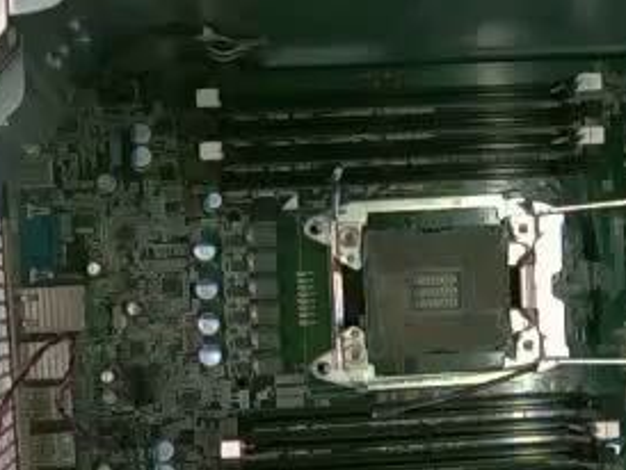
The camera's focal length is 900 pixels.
distance from the surface at (412, 402) to the surface at (65, 160)? Reply in plain English.
roughly 16.8 cm

I need to know: is the surface at (469, 165) nearer the camera than the surface at (494, 10) is? Write 1 for yes and 0 for no.
0

How far does the camera sit from the surface at (65, 160)? Reply in plain English.
It's about 35.2 cm away.

Quick one: depth of the surface at (412, 402)? Reply in plain English.
That's 36.2 cm.

